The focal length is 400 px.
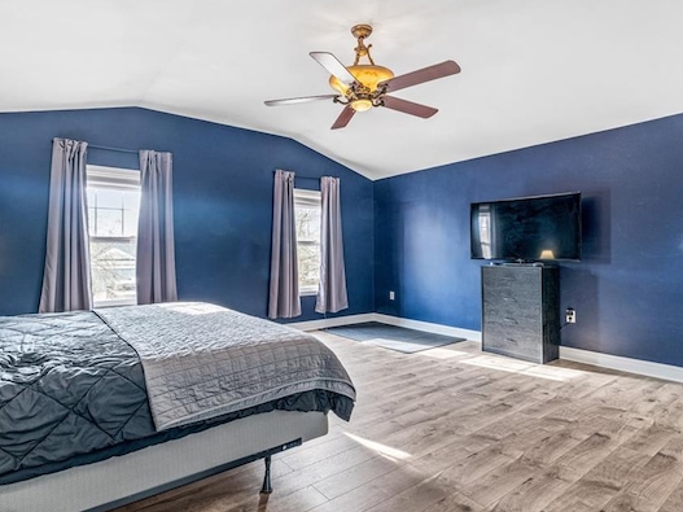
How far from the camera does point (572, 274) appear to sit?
430 cm

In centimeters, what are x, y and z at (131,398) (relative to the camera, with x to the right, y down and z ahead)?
(-82, 55, 150)

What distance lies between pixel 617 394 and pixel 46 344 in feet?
13.0

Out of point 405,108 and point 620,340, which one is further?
point 620,340

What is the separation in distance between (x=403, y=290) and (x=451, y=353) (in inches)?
63.7

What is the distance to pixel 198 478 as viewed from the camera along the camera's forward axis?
1.70 metres

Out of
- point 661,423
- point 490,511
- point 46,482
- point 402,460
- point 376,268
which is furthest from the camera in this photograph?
point 376,268

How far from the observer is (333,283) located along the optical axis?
5754mm

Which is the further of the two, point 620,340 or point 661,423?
point 620,340

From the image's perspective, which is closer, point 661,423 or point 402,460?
point 402,460

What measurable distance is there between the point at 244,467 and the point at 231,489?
0.21 m

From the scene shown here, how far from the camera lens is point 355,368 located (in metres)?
3.91

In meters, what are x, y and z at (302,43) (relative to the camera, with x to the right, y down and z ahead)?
(-0.29, -1.57, 2.92)

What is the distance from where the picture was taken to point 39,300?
3.67 m

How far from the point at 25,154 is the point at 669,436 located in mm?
5537

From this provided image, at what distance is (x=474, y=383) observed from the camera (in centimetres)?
354

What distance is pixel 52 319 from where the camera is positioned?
2.52m

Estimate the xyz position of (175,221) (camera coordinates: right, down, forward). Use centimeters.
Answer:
(-192, -40, 448)

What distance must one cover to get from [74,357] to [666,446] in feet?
10.5

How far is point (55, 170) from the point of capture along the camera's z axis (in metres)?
3.71

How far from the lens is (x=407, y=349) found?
4.64 m

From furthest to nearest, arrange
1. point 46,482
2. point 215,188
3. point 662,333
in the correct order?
1. point 215,188
2. point 662,333
3. point 46,482

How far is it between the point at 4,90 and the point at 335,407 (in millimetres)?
3524
